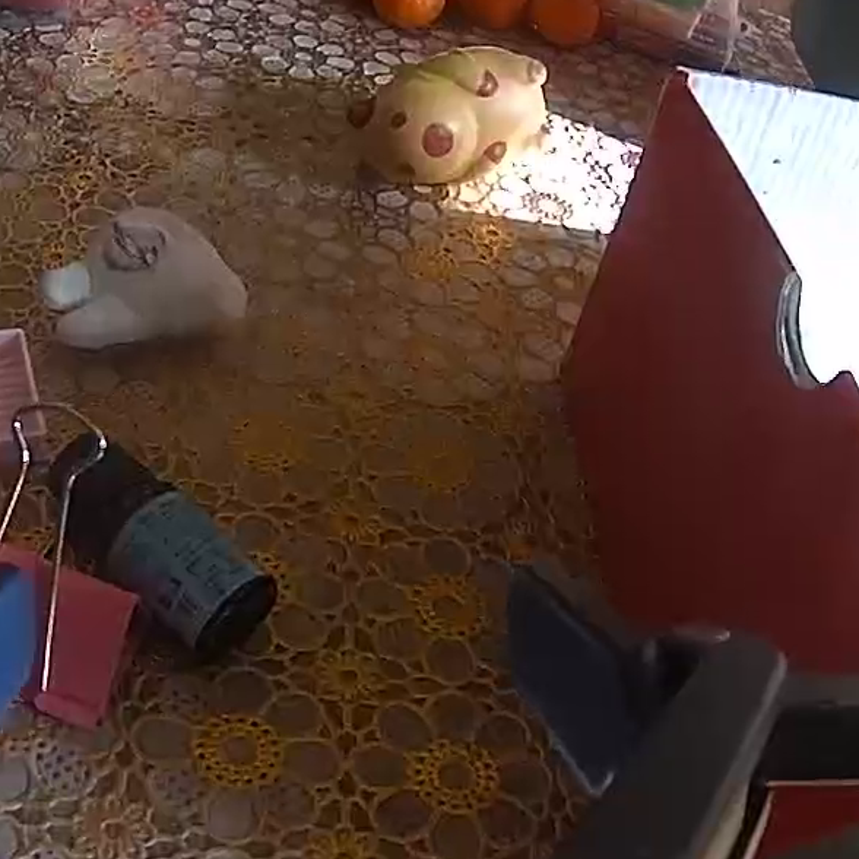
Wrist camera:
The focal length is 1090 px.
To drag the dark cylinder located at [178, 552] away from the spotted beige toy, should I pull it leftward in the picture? yes
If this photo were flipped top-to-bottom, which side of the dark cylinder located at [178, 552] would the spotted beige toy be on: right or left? right
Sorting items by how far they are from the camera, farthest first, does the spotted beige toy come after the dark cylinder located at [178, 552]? no
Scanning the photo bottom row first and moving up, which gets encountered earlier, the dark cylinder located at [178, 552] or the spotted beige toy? the dark cylinder
